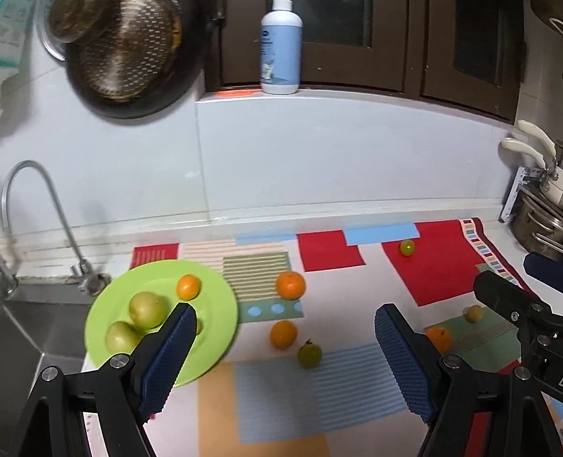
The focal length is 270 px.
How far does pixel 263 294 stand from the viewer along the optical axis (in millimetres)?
377

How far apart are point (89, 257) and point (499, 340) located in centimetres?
72.3

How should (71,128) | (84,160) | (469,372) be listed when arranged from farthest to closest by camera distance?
1. (84,160)
2. (71,128)
3. (469,372)

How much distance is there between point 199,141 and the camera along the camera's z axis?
38.1 cm

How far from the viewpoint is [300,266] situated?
0.425m

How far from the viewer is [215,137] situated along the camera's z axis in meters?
0.382

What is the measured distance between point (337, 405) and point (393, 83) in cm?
52.2

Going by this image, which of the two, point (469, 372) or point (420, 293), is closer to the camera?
point (469, 372)

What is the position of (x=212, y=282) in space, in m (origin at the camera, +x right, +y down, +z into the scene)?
(-0.098, 0.077, 0.372)

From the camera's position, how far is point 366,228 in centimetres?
48.9

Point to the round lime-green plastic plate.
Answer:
[218,332]

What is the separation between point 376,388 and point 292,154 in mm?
351

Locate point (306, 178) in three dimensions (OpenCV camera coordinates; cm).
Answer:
(4.2, -8.4, 44.4)

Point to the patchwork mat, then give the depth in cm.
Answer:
(262, 441), 20.6 cm

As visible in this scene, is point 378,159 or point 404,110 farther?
point 378,159

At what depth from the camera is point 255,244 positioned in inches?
17.89

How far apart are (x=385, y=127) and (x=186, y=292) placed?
402 millimetres

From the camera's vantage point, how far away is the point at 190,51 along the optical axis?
279 millimetres

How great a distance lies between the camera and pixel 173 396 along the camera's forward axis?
241 mm
